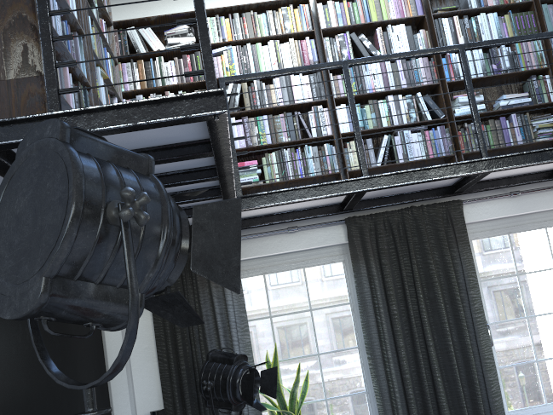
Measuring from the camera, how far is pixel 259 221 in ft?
19.2

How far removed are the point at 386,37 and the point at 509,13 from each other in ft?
3.38

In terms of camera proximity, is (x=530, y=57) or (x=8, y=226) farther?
(x=530, y=57)

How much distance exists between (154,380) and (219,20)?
2794 millimetres

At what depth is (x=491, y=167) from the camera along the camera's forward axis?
507 centimetres

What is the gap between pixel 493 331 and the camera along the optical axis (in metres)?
5.95

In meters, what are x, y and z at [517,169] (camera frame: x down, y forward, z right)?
(-0.29, 5.65, 1.82)

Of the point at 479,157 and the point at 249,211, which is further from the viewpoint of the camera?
the point at 479,157

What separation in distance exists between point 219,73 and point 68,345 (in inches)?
96.3

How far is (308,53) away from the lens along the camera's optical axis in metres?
5.86

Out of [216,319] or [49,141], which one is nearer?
[49,141]

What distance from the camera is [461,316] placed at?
18.6 feet

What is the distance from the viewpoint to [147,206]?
145 centimetres

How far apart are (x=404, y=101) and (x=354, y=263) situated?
131 cm

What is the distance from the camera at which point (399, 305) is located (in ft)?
18.8

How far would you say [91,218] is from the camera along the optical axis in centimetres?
135

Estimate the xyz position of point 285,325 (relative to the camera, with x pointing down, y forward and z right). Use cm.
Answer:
(92, 591, 7)

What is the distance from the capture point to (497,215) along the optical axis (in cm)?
597

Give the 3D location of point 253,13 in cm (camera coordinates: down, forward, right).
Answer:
(-153, 590, -18)

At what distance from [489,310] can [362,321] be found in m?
1.07

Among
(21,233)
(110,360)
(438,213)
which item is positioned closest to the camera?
(21,233)

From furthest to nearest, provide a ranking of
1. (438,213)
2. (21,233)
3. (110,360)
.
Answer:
(438,213) > (110,360) > (21,233)

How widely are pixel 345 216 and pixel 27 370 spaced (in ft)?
9.89
